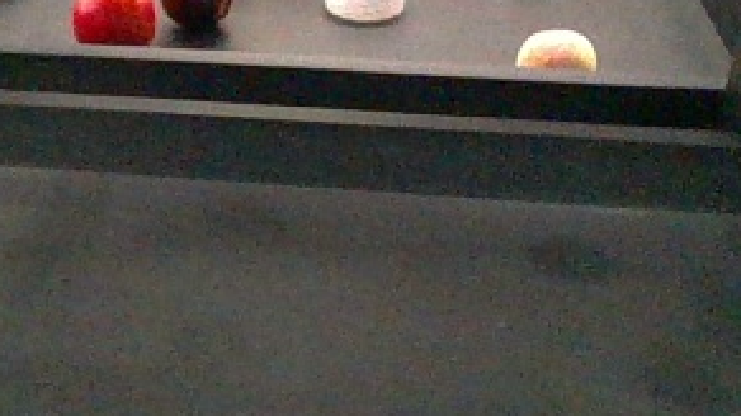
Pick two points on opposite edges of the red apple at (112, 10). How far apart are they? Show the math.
Physical size ≈ 8.6 cm
Edge pixels: (74, 10), (153, 10)
Size in the image = 153 − 74 = 79 px
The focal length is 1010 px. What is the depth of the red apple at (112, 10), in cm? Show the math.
Distance = focal length × physical size / size in the image = 1010 × 8.6 / 79 = 109.9 cm
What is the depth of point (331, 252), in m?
0.804
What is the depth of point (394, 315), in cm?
73.9
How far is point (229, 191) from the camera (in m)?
0.878
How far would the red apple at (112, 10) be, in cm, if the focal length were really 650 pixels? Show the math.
Distance = focal length × physical size / size in the image = 650 × 8.6 / 79 = 70.8 cm
